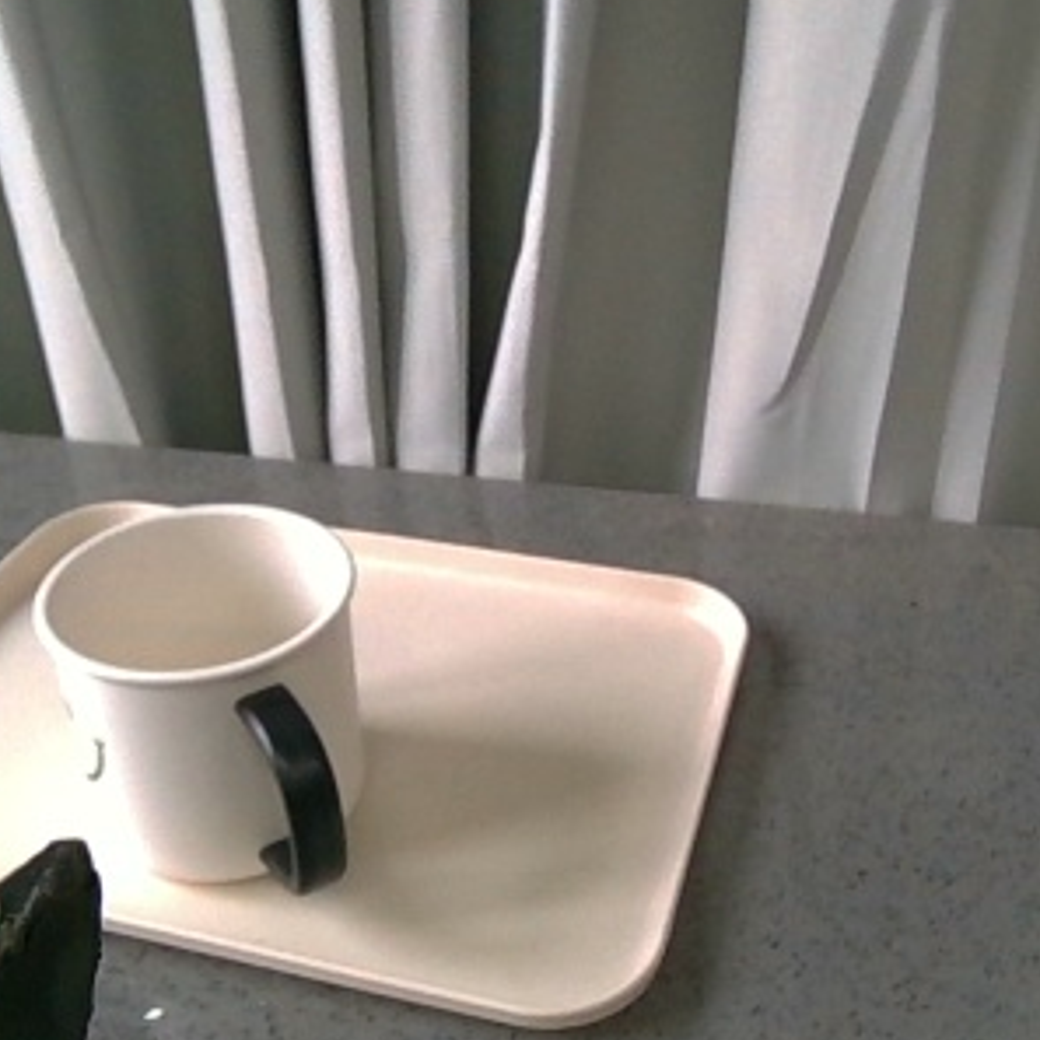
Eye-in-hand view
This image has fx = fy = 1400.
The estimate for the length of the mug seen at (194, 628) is 12 cm.
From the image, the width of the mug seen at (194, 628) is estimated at 8 cm.
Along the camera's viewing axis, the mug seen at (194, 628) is 47 cm out.
